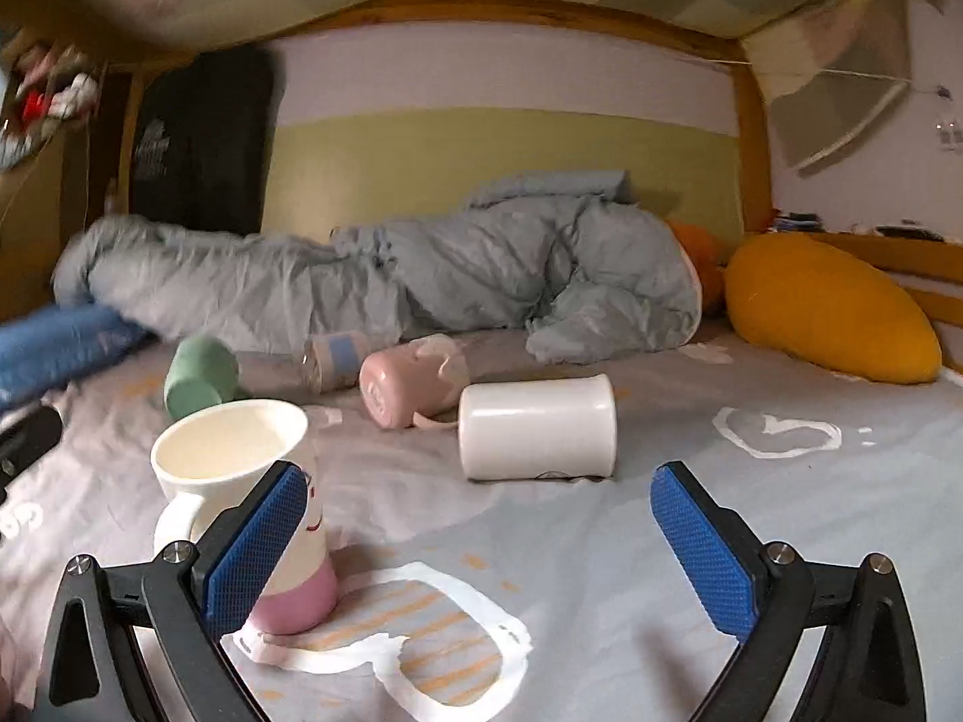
Is the white cup at pixel column 538, row 425 more than 2 inches wide from edge to edge?
Answer:
Yes.
Up or down in the image: which way must the mug move to reach the yellow pillow at pixel column 829, row 306?
Answer:
Up.
relative to the pink cup at pixel column 405, row 385, is the mug left or right in the picture?
Answer:
Left.
The yellow pillow at pixel column 829, row 306: which way does the pink cup at pixel column 405, row 385 have to move to get there, right or left?
Answer:
Right.
